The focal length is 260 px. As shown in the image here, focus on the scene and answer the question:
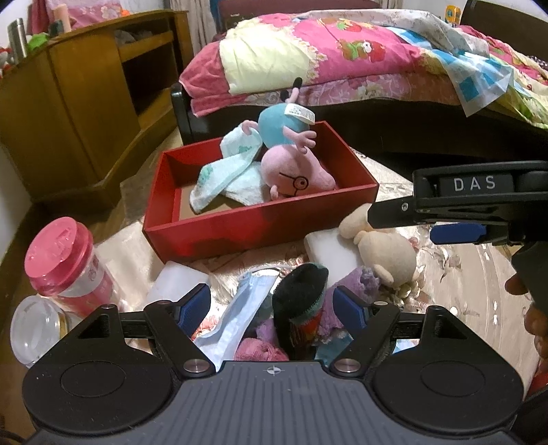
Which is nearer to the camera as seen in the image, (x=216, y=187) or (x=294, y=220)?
(x=294, y=220)

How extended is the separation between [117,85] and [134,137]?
23.6cm

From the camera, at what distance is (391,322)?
3.20 inches

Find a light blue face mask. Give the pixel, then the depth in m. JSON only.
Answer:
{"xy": [239, 315], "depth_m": 0.256}

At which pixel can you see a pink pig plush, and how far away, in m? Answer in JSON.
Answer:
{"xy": [294, 171], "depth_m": 0.330}

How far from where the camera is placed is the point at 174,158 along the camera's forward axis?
0.396m

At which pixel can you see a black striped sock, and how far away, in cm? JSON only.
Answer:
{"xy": [297, 294], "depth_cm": 19.6}

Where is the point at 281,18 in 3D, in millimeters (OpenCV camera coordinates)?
(40, -1052, 942)

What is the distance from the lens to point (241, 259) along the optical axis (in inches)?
12.47

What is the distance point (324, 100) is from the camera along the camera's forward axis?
504 mm

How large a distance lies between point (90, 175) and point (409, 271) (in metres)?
0.878

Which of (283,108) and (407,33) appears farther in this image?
(407,33)

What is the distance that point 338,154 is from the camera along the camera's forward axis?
37.6 centimetres

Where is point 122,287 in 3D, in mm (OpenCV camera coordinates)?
(-198, 73, 290)

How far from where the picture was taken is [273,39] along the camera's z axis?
1.438 feet

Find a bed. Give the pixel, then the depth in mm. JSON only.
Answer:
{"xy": [343, 51], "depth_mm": 423}

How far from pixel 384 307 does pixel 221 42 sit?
61.0 cm

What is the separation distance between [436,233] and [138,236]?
383 millimetres

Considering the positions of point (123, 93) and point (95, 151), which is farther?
point (123, 93)

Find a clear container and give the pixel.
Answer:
[33, 325]

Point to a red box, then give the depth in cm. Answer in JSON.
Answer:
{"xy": [260, 226], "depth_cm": 29.8}

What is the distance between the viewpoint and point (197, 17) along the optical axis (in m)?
1.809

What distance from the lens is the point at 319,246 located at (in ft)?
0.947
